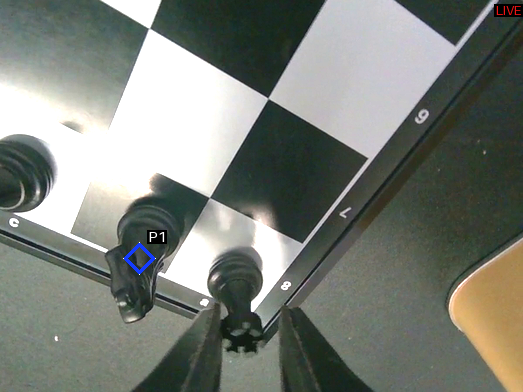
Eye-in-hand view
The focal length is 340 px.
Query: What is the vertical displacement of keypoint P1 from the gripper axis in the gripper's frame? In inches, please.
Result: up 0.9 inches
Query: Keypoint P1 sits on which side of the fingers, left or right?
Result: left
